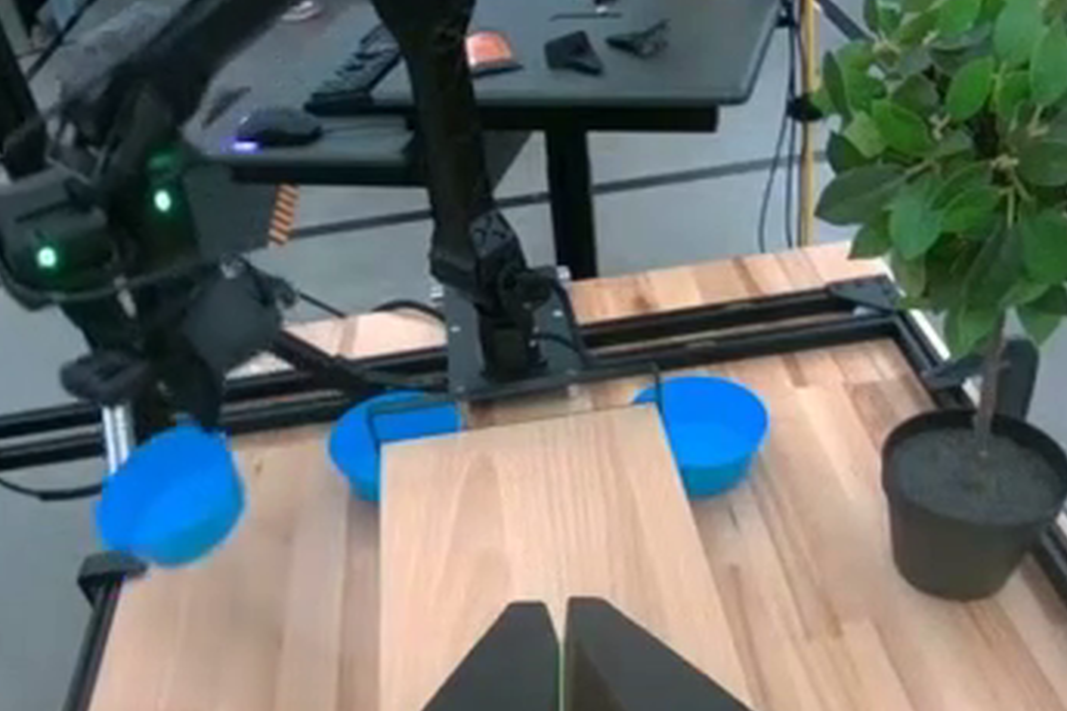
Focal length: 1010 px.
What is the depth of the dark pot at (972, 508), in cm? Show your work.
True size ≈ 10.4 cm
Edge pixels: (977, 449), (977, 598)
Apparent size = 598 − 449 = 149 px
Distance = focal length × true size ÷ apparent size = 1010 × 10.4 ÷ 149 = 70.5 cm
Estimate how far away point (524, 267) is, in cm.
89.5
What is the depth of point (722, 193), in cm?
279.2
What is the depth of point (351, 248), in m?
2.944
